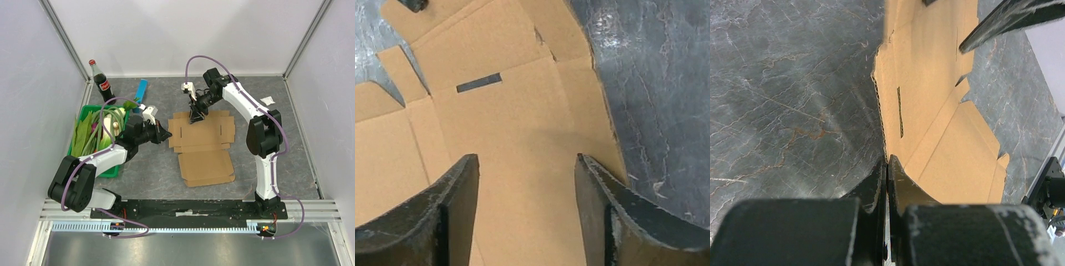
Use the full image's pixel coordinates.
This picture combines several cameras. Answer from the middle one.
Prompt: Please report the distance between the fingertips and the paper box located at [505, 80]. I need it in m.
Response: 0.046 meters.

